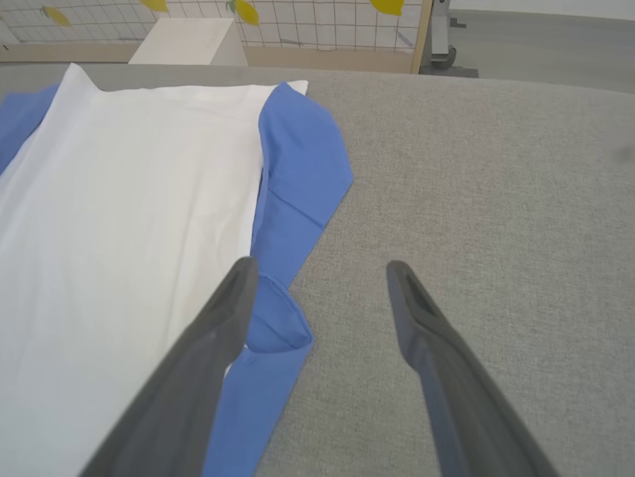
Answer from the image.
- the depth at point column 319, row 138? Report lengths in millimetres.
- 286 mm.
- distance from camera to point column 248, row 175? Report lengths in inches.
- 11.4 in.
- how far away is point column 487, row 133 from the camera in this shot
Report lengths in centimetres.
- 29.5 cm.
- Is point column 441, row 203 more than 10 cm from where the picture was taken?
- Yes.
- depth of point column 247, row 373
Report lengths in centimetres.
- 21.3 cm.
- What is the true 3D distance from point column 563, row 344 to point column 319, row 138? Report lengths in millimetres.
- 234 mm.
